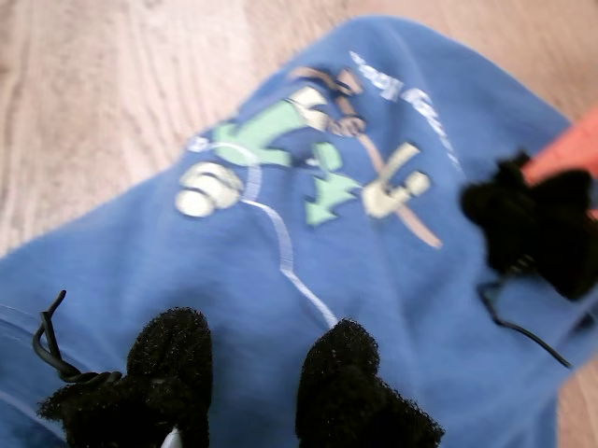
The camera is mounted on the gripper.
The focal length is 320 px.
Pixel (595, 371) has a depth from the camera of 0.17 m.
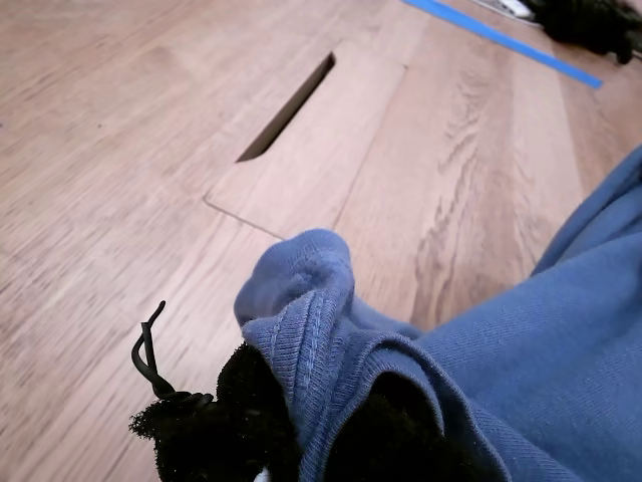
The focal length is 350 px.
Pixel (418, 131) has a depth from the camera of 0.31 m.
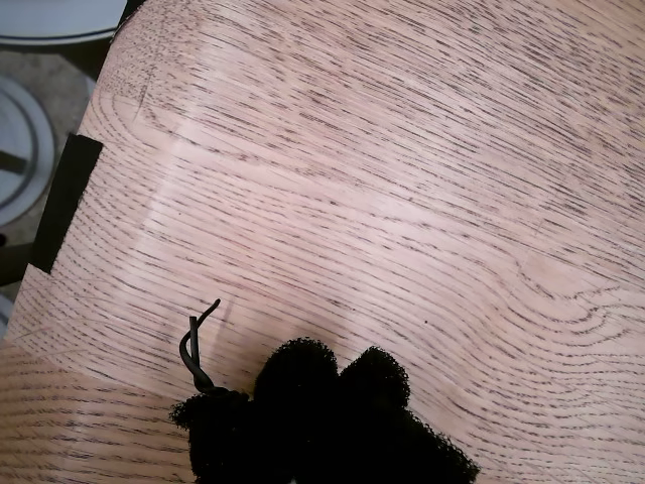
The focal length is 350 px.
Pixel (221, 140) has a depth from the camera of 0.10 m.
